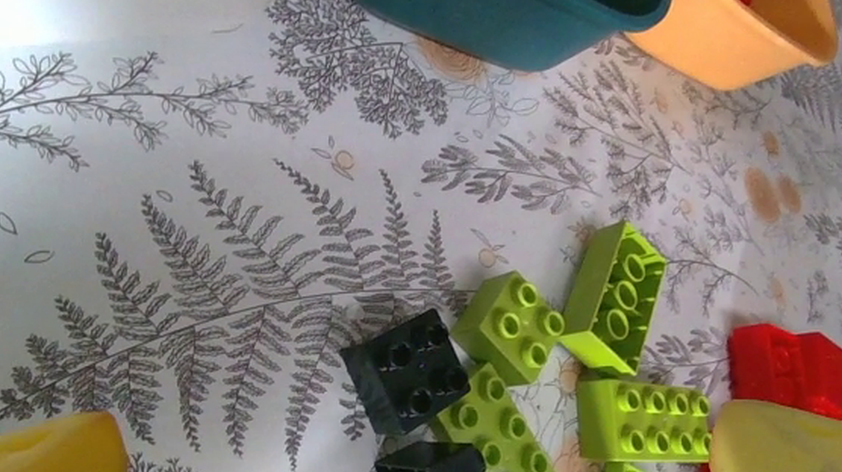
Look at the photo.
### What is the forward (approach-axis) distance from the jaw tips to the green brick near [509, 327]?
110 millimeters.

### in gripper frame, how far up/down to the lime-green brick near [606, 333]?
Down: 78 millimeters.

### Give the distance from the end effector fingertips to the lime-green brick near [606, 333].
174 millimeters.

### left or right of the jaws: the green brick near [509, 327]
Right.

